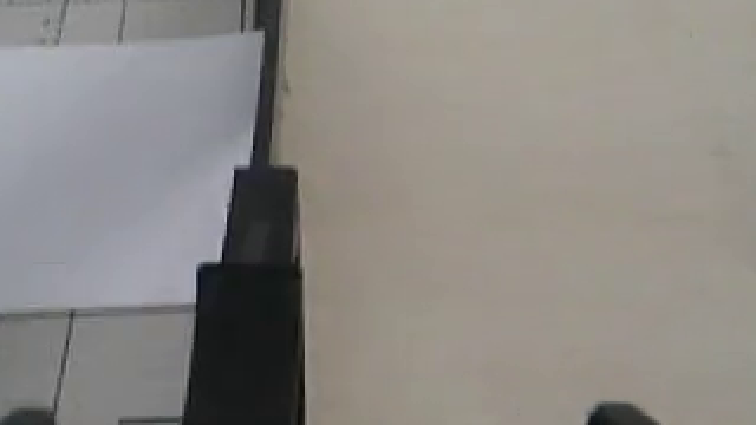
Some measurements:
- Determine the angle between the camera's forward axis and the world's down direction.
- 42°
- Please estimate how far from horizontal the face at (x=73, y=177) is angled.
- 0°
